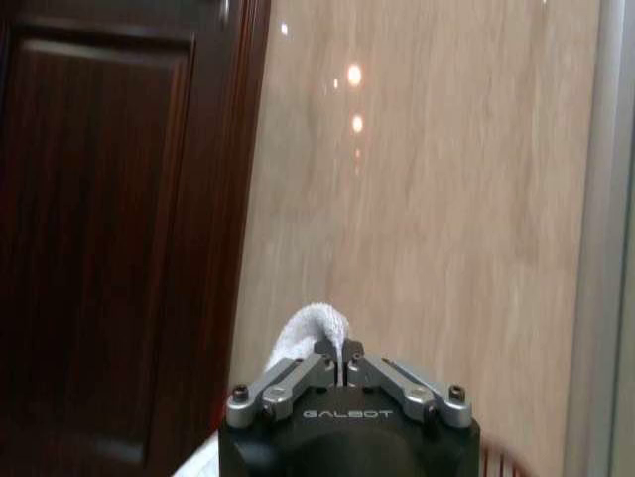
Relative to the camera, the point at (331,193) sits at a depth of 0.548 meters.
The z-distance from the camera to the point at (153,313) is 0.635 meters.
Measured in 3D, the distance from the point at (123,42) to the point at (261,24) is 0.328 meters.
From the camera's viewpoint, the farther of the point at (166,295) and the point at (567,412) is the point at (166,295).
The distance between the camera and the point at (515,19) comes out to 0.540 meters.
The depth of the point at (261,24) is 0.556 meters.
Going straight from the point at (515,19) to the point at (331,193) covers 0.382 meters.
